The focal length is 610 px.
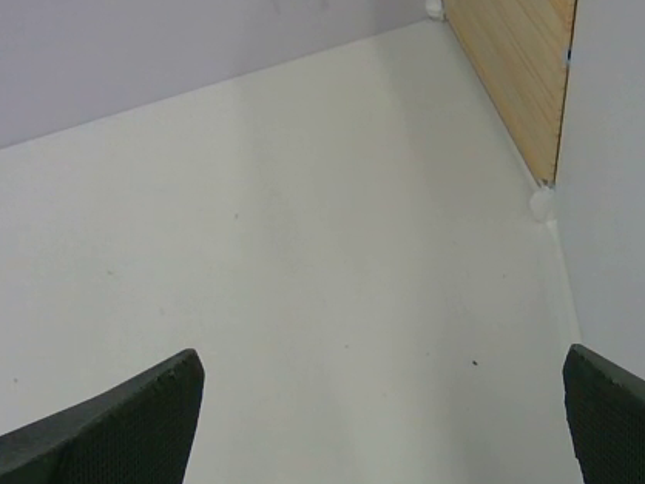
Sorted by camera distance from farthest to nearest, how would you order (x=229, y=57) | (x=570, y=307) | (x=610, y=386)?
(x=229, y=57)
(x=570, y=307)
(x=610, y=386)

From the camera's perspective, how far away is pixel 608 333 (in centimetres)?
38.9

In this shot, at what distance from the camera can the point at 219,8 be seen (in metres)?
0.648

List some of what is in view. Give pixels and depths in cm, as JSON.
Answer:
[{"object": "table", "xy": [269, 221], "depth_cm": 58.4}]

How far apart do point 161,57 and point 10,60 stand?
145mm

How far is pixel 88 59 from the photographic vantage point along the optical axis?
0.665m

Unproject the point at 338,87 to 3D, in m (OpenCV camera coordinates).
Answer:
(0.019, -0.167, 0.668)

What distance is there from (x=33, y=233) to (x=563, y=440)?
54.2 cm

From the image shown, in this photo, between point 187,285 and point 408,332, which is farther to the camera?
point 187,285

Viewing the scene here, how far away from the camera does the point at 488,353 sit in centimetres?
45.6

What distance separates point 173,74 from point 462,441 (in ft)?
1.646

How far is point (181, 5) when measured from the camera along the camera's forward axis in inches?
25.13

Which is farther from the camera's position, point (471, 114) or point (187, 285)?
point (471, 114)

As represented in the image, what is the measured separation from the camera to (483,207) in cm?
53.5

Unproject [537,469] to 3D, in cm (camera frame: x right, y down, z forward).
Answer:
(15.0, 15.9, 39.8)

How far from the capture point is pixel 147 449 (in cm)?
11.7

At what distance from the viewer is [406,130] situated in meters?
0.611

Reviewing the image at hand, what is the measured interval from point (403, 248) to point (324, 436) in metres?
0.177
